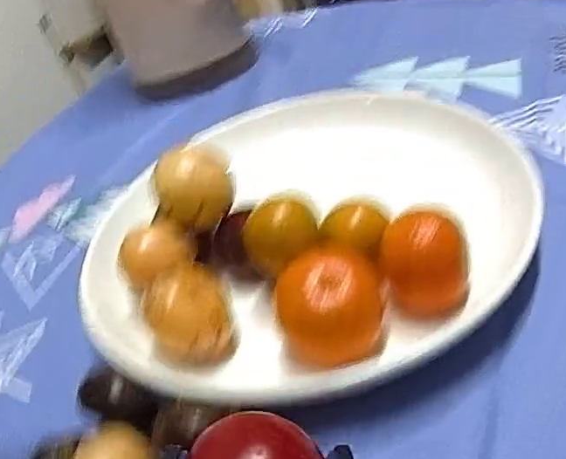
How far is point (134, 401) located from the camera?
0.21 m

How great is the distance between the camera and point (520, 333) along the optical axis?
0.22m

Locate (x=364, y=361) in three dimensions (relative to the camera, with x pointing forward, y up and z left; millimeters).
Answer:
(224, -56, -36)

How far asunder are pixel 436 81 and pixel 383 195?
0.20 metres

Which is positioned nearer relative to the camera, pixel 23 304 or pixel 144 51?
pixel 23 304

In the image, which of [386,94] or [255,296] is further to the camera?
[386,94]

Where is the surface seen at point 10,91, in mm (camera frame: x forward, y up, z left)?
(1439, 450, 804)

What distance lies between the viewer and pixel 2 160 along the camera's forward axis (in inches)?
56.45

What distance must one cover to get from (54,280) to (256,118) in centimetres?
19.1

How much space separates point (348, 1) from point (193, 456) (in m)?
1.56

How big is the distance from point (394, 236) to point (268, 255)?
0.06 meters

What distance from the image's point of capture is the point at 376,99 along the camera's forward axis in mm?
370

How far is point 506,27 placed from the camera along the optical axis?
0.54 m

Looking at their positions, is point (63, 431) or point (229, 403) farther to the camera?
point (63, 431)

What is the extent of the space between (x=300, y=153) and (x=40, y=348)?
0.729 ft

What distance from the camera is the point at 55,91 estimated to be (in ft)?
5.16

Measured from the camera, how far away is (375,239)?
0.814 feet

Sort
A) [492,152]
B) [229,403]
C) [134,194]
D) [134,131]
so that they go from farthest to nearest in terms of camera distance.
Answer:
1. [134,131]
2. [134,194]
3. [492,152]
4. [229,403]

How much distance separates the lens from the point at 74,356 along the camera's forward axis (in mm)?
294

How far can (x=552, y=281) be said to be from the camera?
0.24m

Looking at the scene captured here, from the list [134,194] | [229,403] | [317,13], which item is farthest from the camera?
[317,13]

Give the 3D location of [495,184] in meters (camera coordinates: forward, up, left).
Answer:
(0.286, 0.029, -0.119)

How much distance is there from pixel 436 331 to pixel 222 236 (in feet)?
0.40
